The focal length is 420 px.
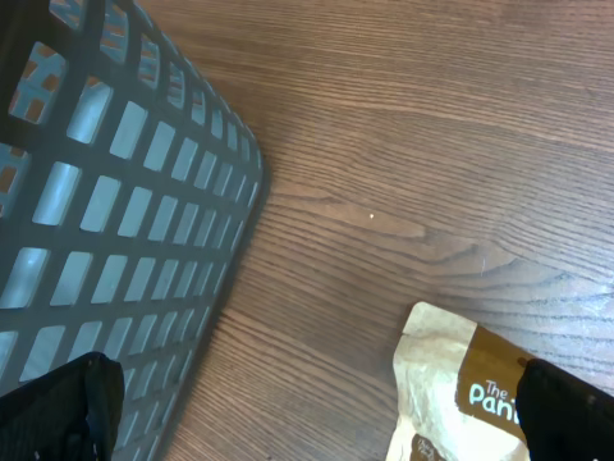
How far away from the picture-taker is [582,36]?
0.301 metres

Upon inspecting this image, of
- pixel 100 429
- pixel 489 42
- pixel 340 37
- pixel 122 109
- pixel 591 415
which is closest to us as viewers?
pixel 591 415

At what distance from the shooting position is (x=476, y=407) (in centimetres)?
24.8

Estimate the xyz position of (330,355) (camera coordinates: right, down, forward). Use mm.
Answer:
(19, 100, 333)

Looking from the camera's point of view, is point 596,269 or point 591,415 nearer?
point 591,415

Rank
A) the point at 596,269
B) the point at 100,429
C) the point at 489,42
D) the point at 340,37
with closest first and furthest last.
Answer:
the point at 100,429 < the point at 596,269 < the point at 489,42 < the point at 340,37

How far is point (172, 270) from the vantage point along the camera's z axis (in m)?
0.263

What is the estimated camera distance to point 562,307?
280 millimetres

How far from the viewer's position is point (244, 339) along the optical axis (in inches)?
14.24

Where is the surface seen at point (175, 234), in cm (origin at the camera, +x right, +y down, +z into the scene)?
(-7.9, 0.3, 25.4)

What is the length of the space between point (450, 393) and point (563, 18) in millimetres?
287

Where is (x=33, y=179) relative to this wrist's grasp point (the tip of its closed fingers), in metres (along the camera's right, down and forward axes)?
(-0.103, -0.053, 0.060)

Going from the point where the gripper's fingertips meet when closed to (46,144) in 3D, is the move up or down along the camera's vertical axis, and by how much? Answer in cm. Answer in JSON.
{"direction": "up", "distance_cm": 6.6}

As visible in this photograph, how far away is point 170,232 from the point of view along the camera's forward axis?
24.8cm

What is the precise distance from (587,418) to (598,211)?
0.263 metres

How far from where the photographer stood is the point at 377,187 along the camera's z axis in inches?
13.39

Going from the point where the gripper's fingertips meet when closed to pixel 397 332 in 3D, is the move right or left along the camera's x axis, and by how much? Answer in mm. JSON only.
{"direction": "right", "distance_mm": 68}

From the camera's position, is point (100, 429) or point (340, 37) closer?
point (100, 429)

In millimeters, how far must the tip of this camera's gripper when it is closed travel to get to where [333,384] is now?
251

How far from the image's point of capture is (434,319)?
286 millimetres

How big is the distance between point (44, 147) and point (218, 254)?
172 mm

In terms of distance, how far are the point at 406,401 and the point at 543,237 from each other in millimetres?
151

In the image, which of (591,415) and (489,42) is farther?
(489,42)

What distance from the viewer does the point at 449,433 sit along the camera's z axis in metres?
0.260

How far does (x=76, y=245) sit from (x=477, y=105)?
0.291m

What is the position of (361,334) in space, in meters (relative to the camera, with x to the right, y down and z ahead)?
(0.043, 0.082, 0.327)

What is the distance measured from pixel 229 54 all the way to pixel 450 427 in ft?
1.240
